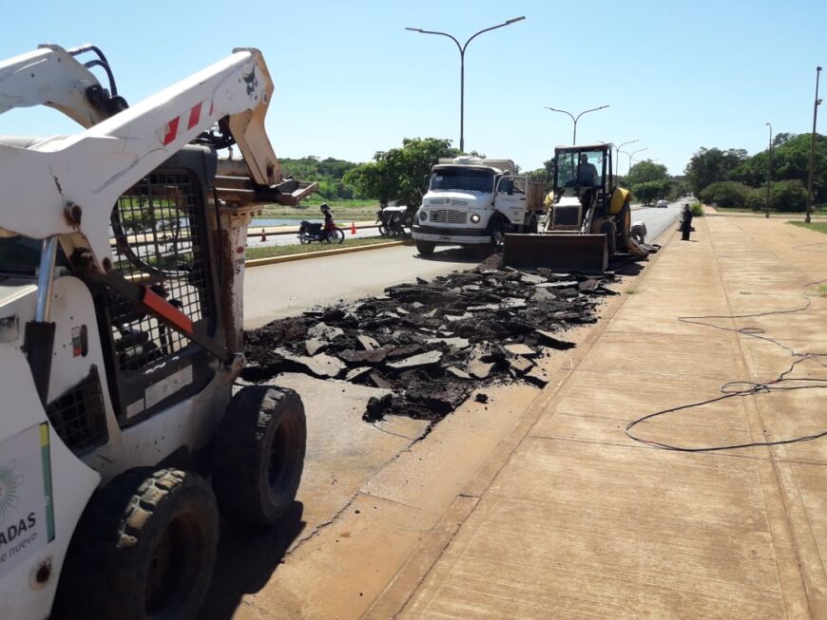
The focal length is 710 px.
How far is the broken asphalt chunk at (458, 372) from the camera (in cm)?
766.4
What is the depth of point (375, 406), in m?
6.523
